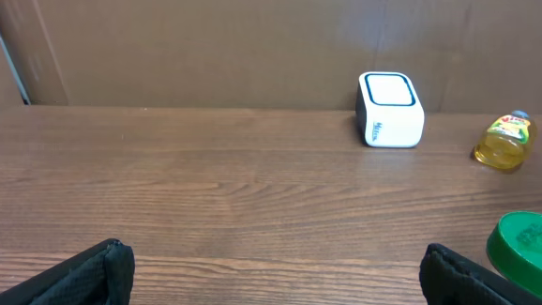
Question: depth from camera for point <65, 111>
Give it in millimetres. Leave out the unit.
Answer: 615

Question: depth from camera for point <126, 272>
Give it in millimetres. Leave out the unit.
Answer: 98

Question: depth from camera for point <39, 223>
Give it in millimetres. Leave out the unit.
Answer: 343

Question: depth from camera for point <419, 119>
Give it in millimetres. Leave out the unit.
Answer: 465

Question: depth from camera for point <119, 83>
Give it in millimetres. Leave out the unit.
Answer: 655

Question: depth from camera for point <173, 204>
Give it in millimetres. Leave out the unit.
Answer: 373

